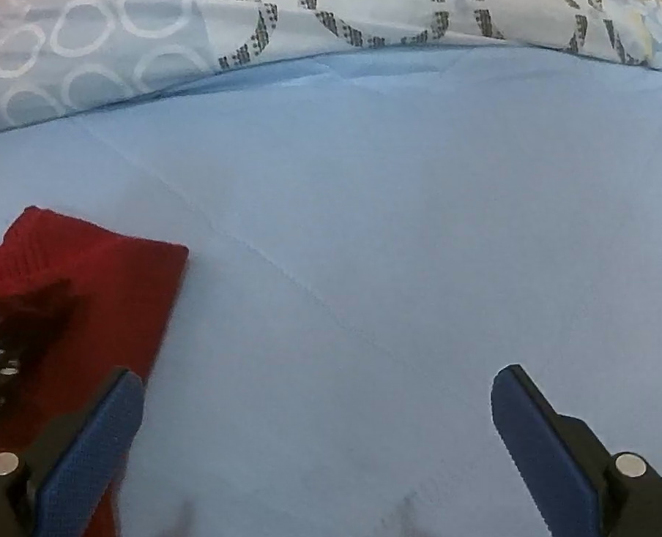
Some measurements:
Q: How far is the spot at (129, 141) from where the picture was taken (inches)?
A: about 16.3 inches
Q: Does the spot at (168, 378) or the spot at (194, 46) sit farther from the camera?
A: the spot at (194, 46)
Q: Where along the depth axis is the spot at (652, 59), counting from the camera (inches)?
A: about 19.5 inches
Q: Give me the depth of the spot at (221, 167). (Unit: inches)
A: about 14.5 inches
Q: how far away is the spot at (570, 132) from the camera in this shot
(Unit: inches)
A: about 15.1 inches
